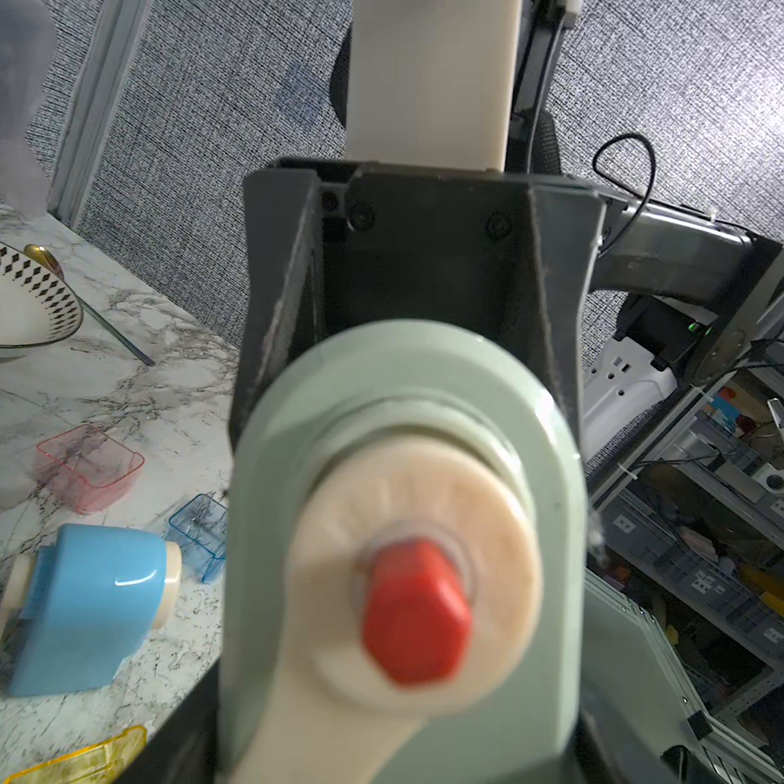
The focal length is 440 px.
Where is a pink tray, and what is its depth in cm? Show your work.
Position in the image: (89, 469)
Edge pixels: (42, 442), (125, 493)
Apparent size = √((125 − 42)² + (493 − 442)²) = 97 px
True size ≈ 7.4 cm
Depth = focal length × true size ÷ apparent size = 440 × 7.4 ÷ 97 = 33.6 cm
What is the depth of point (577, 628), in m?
0.066
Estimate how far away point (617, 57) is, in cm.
58.1
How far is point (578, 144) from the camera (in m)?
0.617
